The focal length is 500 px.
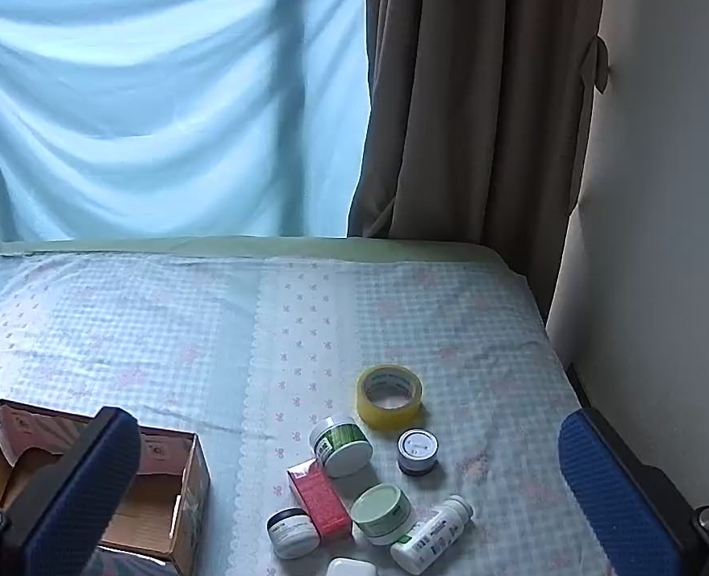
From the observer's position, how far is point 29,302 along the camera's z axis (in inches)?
33.37

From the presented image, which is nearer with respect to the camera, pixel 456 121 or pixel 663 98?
pixel 663 98

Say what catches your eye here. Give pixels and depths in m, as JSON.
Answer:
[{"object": "small dark blue jar", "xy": [418, 450], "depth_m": 0.604}]

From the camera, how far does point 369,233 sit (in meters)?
1.095

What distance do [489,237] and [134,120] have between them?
89.6 cm

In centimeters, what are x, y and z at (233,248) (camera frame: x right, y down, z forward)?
(-25.1, -8.2, 100.6)

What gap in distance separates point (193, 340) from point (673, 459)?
809 mm

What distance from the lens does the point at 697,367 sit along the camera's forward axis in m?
0.596

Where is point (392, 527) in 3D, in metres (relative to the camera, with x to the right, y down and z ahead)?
(0.043, 0.267, 0.507)

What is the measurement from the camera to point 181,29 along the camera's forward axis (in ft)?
3.170

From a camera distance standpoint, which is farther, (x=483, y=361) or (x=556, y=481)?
(x=483, y=361)

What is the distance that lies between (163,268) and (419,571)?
2.425 feet

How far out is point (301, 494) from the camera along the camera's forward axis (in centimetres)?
55.2

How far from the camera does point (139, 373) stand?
0.731 m

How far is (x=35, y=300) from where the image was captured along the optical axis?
0.853 metres

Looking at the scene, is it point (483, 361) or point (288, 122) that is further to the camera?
point (288, 122)

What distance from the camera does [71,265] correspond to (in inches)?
36.97

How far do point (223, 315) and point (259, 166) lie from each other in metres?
0.474
